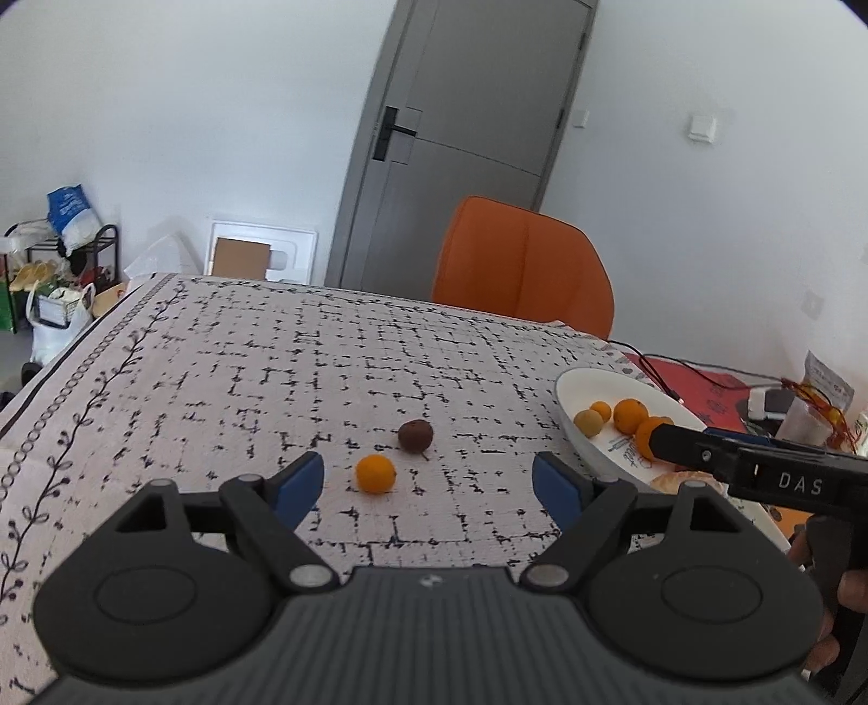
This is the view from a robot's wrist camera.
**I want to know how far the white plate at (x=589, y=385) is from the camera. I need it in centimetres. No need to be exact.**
Depth: 40 centimetres.

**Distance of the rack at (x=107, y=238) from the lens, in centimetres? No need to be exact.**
It's 125 centimetres away.

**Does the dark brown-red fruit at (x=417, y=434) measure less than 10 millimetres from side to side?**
no

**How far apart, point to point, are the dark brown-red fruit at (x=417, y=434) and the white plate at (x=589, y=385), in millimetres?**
Estimated: 214 millimetres.

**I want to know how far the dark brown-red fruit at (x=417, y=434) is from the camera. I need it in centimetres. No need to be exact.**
The camera is 28 centimetres from the dark brown-red fruit at (x=417, y=434).

